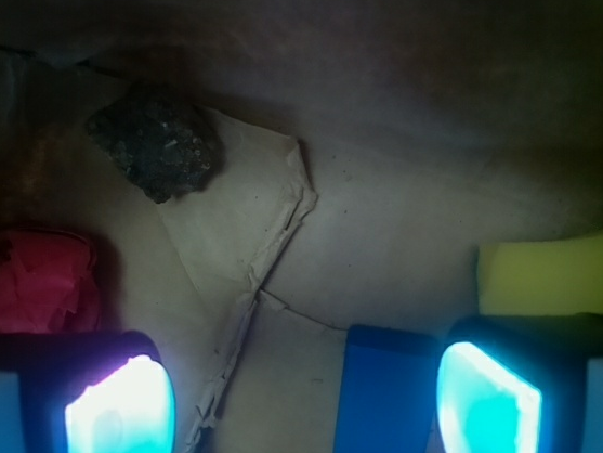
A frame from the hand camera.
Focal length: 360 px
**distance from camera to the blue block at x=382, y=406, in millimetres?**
Estimated at 102 millimetres.

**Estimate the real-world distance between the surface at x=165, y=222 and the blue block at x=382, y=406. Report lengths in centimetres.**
About 9.1 centimetres apart.

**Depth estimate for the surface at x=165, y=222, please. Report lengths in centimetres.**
It's about 12.1 centimetres away.

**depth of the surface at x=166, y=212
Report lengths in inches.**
Estimated at 4.8 inches.

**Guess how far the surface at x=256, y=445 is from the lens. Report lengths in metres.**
It's roughly 0.119 metres from the lens.

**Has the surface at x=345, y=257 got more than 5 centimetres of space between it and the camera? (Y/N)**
Y.

